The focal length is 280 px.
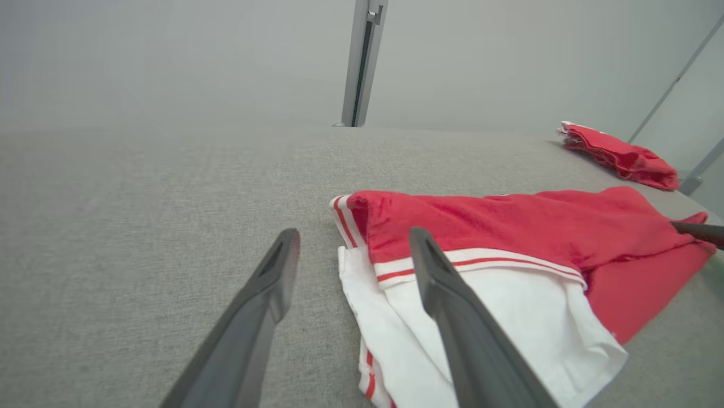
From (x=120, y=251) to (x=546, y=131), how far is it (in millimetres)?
1044

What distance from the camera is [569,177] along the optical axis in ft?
1.244

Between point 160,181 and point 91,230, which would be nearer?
point 91,230

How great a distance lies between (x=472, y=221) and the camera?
0.221m

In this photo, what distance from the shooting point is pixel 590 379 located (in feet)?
0.520

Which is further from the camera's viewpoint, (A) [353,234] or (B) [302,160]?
(B) [302,160]

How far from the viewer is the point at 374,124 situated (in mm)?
737

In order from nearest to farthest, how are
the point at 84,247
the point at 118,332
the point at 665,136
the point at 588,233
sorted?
1. the point at 118,332
2. the point at 84,247
3. the point at 588,233
4. the point at 665,136

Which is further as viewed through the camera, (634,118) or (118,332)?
(634,118)

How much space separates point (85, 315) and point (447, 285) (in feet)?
0.645

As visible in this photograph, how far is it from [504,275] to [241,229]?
7.72 inches

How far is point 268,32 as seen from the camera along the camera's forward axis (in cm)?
55.2

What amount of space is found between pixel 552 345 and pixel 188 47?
2.399 feet

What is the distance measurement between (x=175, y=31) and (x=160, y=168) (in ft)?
1.452

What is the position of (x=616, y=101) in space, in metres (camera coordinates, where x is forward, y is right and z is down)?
(0.823, 0.792, -0.364)

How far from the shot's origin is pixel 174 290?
165 millimetres

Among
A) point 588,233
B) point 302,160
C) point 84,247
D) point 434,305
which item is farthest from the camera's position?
point 302,160

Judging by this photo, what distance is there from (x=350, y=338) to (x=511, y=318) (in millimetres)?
104

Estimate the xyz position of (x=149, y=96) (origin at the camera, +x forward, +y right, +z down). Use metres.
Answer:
(0.573, -0.465, -0.264)

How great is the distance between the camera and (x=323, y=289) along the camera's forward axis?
18.2 centimetres

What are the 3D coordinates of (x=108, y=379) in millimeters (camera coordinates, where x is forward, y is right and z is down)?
(128, -126, 80)

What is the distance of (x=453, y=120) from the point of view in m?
0.774

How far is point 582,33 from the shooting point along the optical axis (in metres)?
0.664
